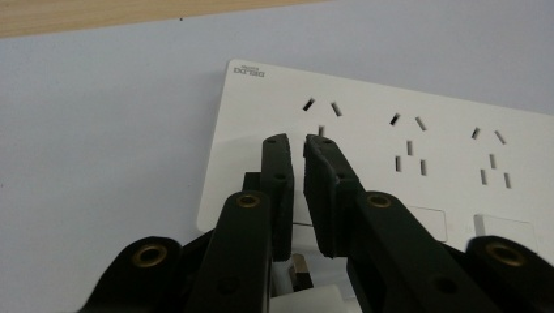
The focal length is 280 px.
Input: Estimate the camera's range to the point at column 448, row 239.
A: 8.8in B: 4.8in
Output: B
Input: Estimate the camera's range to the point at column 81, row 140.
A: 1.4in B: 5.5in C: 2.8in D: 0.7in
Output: B
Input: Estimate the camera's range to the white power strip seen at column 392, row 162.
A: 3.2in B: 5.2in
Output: B
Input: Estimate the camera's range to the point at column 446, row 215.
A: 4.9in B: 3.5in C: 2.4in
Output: A
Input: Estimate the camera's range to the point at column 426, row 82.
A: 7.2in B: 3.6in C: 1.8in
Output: A
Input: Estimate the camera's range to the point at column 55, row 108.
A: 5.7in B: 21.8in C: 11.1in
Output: A
